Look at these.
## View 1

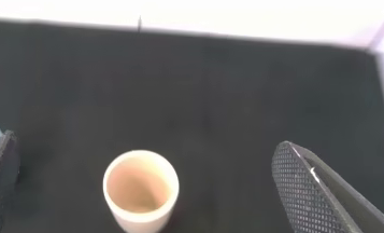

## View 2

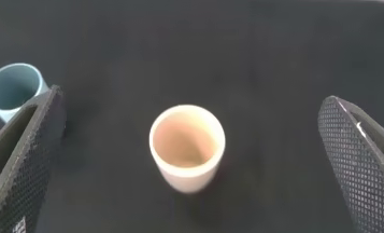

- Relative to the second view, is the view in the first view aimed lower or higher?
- higher
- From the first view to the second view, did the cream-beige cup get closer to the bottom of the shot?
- no
